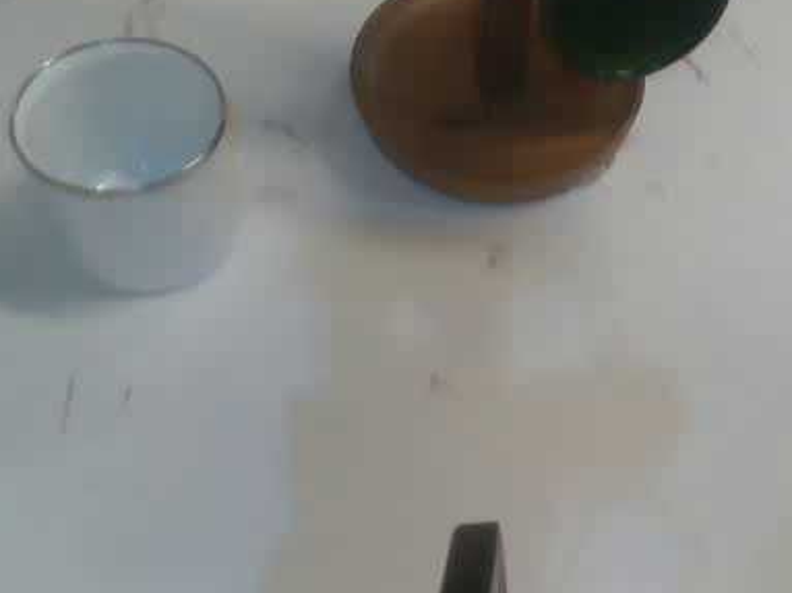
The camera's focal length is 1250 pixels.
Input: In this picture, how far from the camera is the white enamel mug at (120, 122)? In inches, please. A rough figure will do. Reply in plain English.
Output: The white enamel mug at (120, 122) sits about 23 in away.
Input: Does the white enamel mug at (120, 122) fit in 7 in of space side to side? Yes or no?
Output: Yes.
